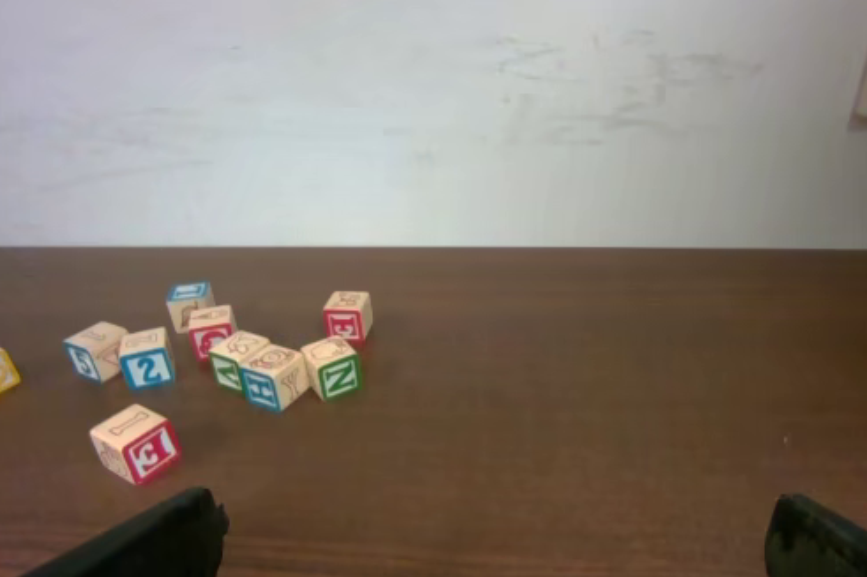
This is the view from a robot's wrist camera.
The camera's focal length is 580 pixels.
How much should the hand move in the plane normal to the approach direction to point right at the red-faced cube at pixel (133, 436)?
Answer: Go 20.4 centimeters to the left and 12.8 centimeters down.
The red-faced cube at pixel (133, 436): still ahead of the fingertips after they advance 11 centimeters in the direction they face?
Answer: yes
